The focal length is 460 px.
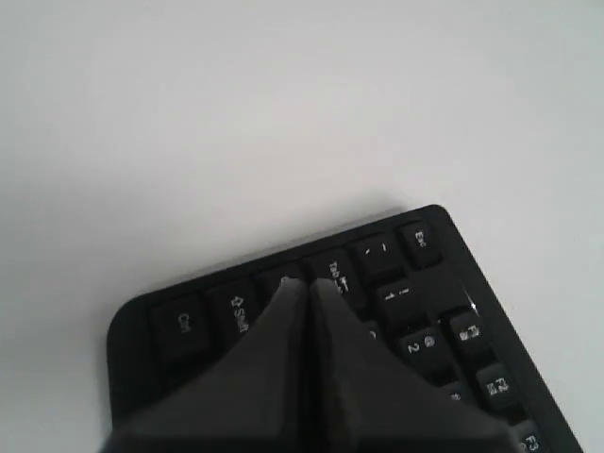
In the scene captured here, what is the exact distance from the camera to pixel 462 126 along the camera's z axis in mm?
239

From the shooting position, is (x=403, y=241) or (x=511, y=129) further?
(x=511, y=129)

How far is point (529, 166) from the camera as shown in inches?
9.08

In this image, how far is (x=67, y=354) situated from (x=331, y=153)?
13.6 cm

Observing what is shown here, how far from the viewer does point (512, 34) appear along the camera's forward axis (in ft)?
0.91

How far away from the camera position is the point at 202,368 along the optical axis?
15.3 centimetres

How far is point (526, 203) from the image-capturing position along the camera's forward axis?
22.0 cm

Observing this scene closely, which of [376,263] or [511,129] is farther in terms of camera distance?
[511,129]

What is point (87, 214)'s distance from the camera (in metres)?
0.19

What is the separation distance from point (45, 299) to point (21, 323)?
11 millimetres

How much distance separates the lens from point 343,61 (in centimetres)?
25.1

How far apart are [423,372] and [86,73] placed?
20.0cm

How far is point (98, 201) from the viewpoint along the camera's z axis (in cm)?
19.4

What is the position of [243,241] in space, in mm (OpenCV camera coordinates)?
(-24, 14, 194)

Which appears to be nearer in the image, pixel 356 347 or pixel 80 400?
pixel 356 347

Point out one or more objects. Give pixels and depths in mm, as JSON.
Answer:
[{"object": "keyboard", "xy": [415, 322], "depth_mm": 169}]

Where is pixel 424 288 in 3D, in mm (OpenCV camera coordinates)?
(46, 30, 175)

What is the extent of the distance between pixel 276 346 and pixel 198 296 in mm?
89
